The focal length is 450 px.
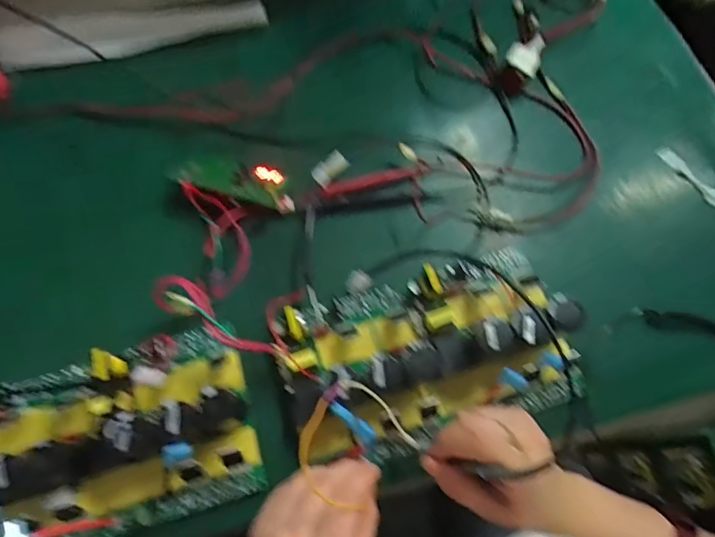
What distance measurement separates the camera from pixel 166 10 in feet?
1.71

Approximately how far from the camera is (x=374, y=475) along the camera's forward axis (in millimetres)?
327

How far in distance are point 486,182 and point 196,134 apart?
0.998 ft

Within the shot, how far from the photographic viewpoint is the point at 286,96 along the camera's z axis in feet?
1.65

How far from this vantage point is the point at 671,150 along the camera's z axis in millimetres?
459

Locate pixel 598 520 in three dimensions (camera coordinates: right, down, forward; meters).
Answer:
(0.180, 0.188, 0.339)

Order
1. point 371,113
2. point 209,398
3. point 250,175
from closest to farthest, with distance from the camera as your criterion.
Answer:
point 209,398
point 250,175
point 371,113

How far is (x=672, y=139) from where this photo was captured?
0.46m

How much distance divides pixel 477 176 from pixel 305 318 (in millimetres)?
221

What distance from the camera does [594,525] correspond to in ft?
1.10

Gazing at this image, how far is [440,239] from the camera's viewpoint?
420 millimetres

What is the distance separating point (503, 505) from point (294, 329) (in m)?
0.20

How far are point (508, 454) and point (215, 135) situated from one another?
0.40 metres

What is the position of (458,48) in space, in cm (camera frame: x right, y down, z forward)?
(11.2, -24.6, 50.7)

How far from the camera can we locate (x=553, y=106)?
481mm

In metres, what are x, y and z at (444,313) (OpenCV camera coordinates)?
(0.073, 0.038, 0.381)

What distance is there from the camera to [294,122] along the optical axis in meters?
0.50

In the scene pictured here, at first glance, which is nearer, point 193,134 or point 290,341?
point 290,341

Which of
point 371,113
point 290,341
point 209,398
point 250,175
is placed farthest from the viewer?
point 371,113

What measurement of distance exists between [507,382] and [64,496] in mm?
343

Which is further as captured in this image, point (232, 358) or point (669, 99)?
point (669, 99)

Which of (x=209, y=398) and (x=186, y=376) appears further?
(x=186, y=376)

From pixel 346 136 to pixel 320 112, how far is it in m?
0.04
